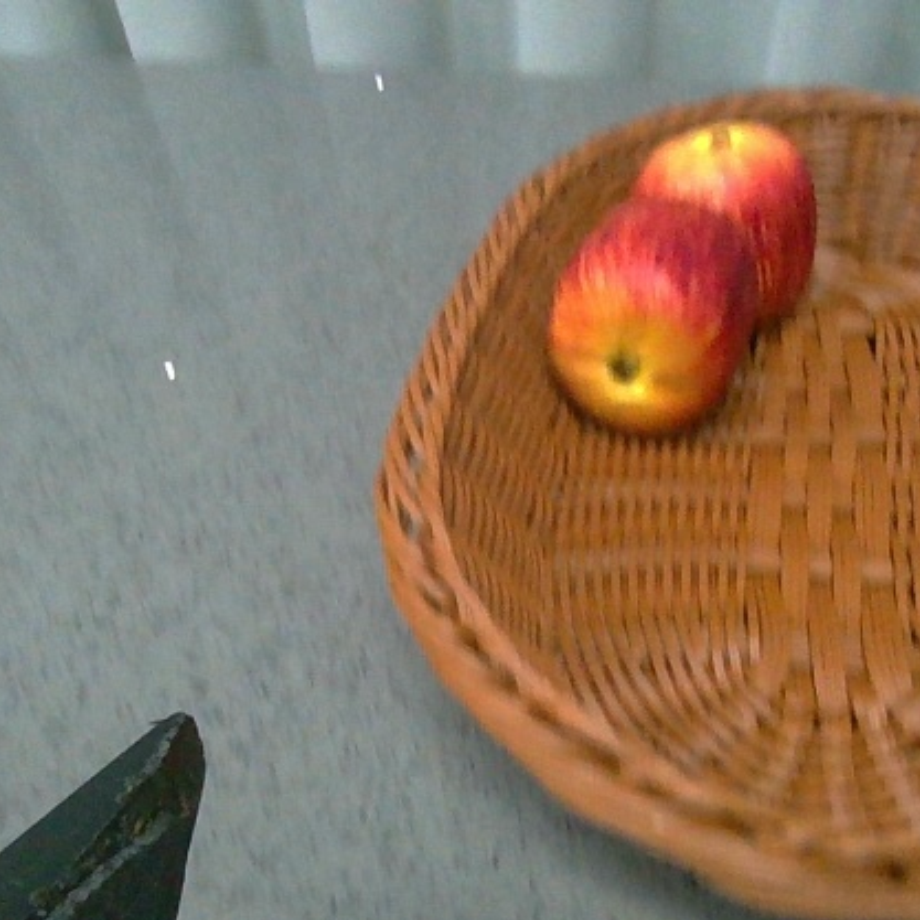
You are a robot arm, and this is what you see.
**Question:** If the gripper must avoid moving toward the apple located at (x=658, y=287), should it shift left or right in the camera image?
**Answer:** Left

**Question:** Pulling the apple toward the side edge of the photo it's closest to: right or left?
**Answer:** Right

